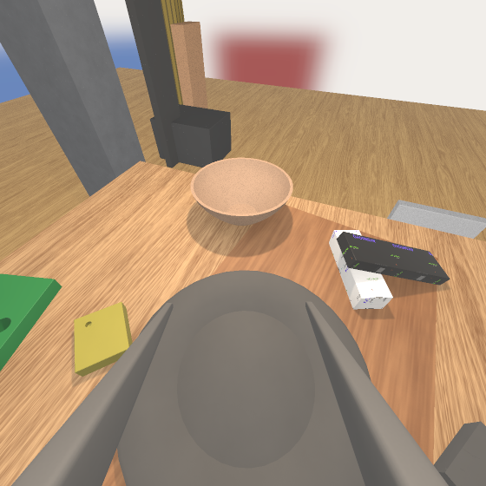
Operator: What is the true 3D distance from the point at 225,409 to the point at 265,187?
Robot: ~0.363 m.
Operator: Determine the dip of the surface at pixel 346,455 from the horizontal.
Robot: ~16°.
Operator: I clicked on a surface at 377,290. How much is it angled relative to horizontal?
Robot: ~0°.
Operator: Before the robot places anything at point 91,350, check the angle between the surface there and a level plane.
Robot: ~0°.
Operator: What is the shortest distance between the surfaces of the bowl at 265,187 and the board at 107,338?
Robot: ~0.176 m.
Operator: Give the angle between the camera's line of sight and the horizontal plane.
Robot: ~48°.
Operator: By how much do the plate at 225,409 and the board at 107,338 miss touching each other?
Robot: ~0.005 m.
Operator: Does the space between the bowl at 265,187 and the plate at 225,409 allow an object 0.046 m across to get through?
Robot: Yes.
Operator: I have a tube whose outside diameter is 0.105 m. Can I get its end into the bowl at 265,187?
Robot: Yes.
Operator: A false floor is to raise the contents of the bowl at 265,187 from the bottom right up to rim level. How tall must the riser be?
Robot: ~0.070 m.
